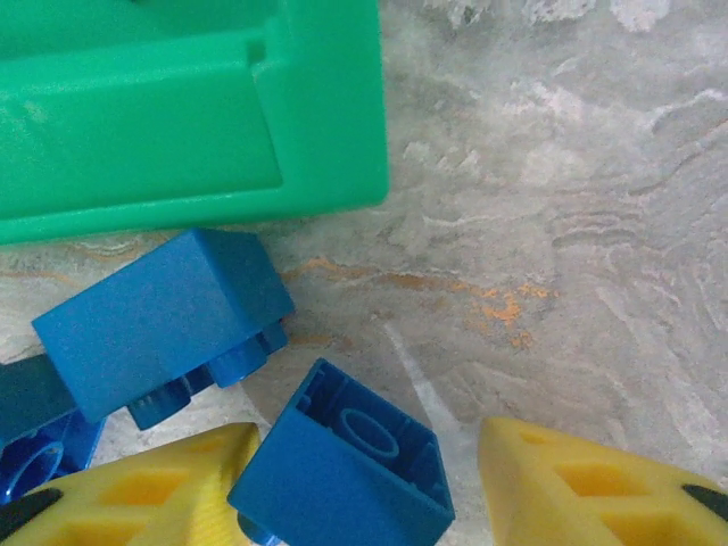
Q1. For the log: distance between the point at (678, 236) and the point at (281, 159) in cm?
A1. The distance of the point at (678, 236) from the point at (281, 159) is about 8.5 centimeters.

Q2. How far away does the point at (637, 106) sit from the point where this was shot in cm?
A2. Along the camera's viewing axis, the point at (637, 106) is 9.3 centimeters out.

Q3. Answer this for the image: the point at (346, 245) closer to the camera than the blue brick at pixel (331, 477)?
A3. no

Q4. Tell which is farther away: the point at (251, 142) or the point at (678, 236).
A4. From the camera's viewpoint, the farther of the point at (251, 142) and the point at (678, 236) is the point at (678, 236).

Q5. the point at (281, 159) vs the point at (460, 127), which is further away
A5. Comparing the point at (460, 127) and the point at (281, 159), the more distant object is the point at (460, 127).

Q6. What is the distance between the camera and the point at (623, 255) in cm?
A6. The point at (623, 255) sits 9.4 centimeters from the camera.

